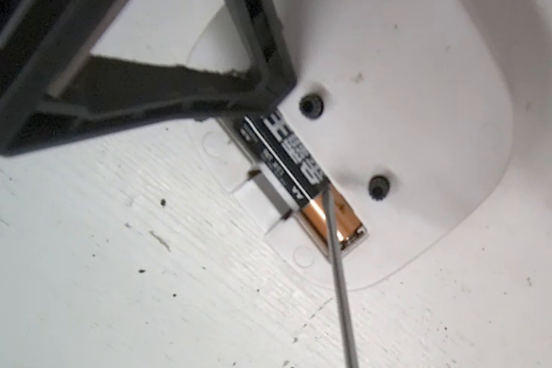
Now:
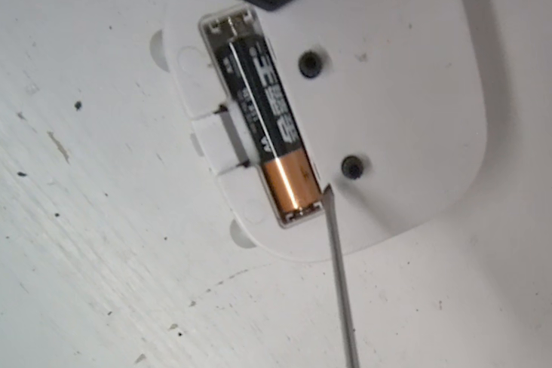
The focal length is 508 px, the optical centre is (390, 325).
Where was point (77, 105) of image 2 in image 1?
[162, 203]
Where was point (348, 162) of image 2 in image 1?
[373, 184]
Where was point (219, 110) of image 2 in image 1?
[251, 176]
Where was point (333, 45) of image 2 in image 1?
[328, 78]
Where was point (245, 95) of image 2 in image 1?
[267, 154]
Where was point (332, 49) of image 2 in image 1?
[327, 82]
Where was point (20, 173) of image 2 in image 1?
[141, 270]
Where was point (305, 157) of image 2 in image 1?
[334, 191]
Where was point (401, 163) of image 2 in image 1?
[425, 165]
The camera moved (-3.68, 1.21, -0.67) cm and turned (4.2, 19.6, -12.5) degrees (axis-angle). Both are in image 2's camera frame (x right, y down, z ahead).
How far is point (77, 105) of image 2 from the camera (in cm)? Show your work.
Same point in image 1: (162, 203)
Lens distortion: small, but non-square pixels can throw off triangulation
Depth ≈ 17.3 cm
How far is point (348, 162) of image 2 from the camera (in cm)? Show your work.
Same point in image 1: (373, 184)
Lens distortion: small, but non-square pixels can throw off triangulation
Depth ≈ 15.7 cm
